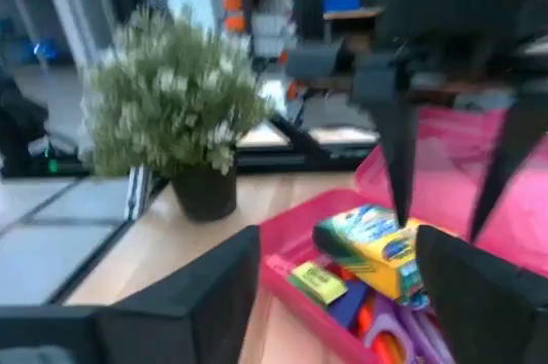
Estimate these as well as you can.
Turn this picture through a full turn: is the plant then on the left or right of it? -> left
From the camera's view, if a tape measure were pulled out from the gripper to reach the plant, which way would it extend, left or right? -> left
